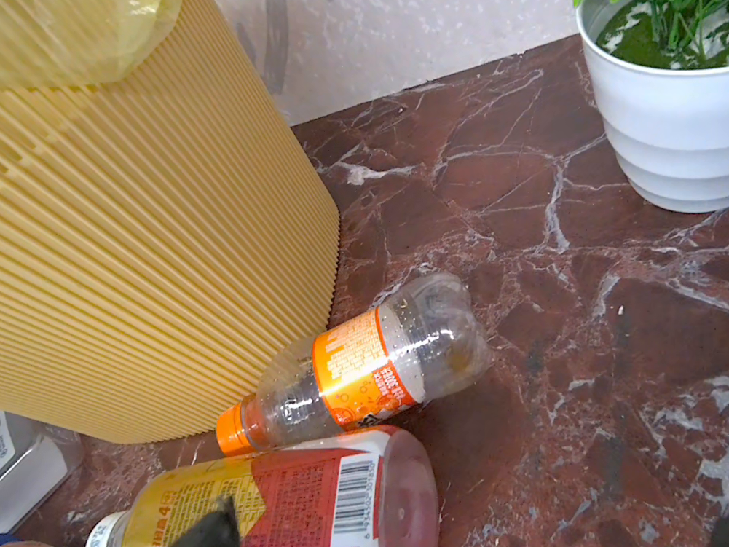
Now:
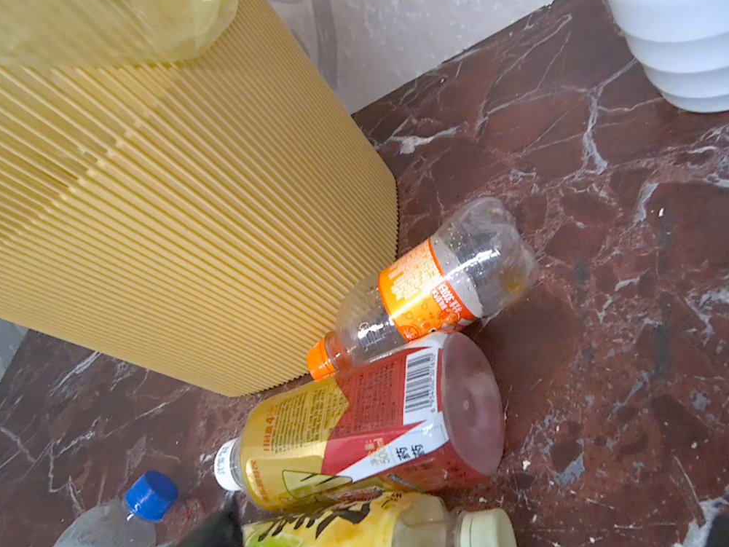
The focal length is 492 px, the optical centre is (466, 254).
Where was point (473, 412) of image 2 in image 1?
[407, 520]
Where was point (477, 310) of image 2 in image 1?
[420, 396]
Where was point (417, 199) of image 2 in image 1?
[362, 240]
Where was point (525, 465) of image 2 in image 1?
out of view
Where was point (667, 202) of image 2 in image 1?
[627, 300]
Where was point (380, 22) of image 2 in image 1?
[340, 34]
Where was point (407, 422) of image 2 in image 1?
[335, 545]
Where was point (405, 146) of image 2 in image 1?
[353, 176]
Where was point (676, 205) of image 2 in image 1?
[636, 305]
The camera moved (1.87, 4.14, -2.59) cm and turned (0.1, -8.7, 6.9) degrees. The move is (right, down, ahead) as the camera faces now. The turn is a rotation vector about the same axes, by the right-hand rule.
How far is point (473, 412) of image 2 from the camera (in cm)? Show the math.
Same point in image 1: (407, 520)
Lens distortion: small, but non-square pixels can throw off triangulation
Estimated depth ≈ 25.0 cm
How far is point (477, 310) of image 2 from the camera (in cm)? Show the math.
Same point in image 1: (420, 396)
Lens distortion: small, but non-square pixels can throw off triangulation
Estimated depth ≈ 29.2 cm
